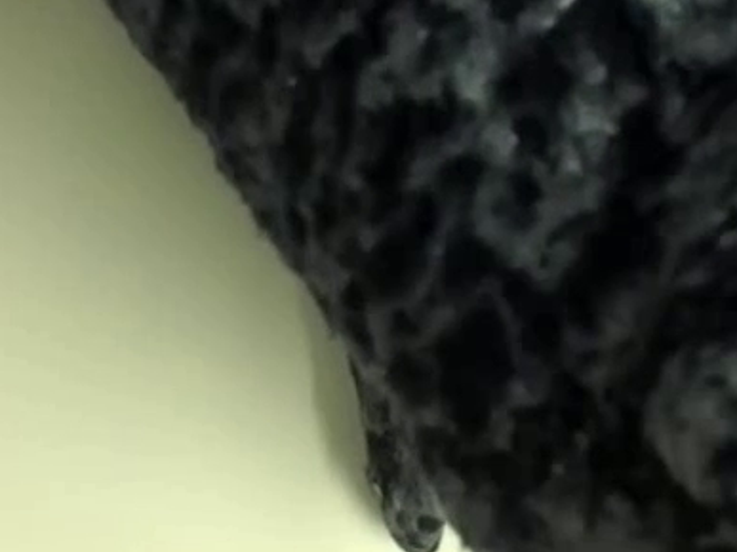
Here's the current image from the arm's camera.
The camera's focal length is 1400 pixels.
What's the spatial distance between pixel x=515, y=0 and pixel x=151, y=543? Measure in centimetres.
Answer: 25.9
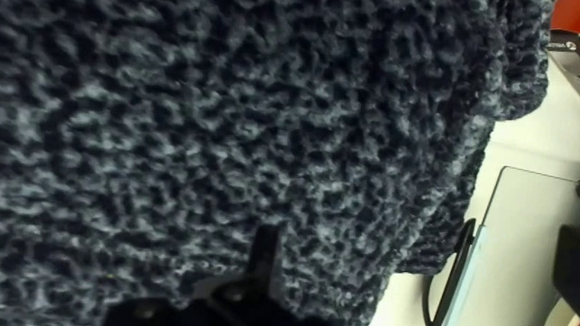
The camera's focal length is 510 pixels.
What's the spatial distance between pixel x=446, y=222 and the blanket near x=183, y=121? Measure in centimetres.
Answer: 23.9
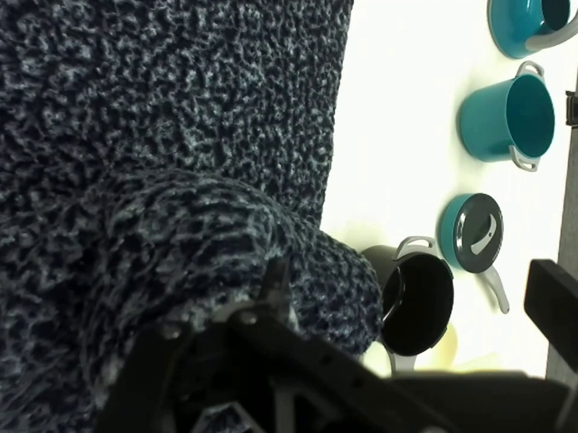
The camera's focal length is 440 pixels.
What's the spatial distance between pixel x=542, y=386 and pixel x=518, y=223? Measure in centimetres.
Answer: 67.3
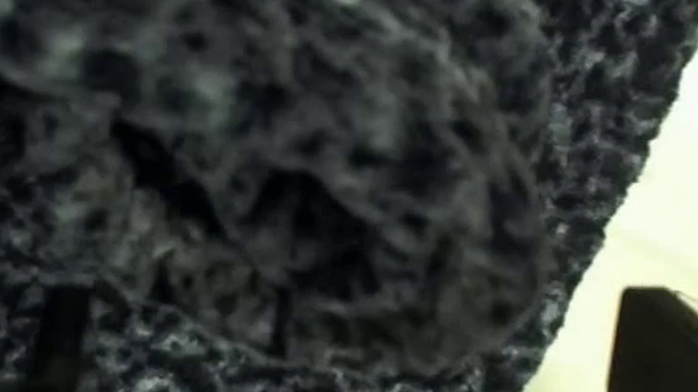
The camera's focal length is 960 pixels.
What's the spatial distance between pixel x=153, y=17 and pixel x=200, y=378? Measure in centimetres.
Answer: 17.4
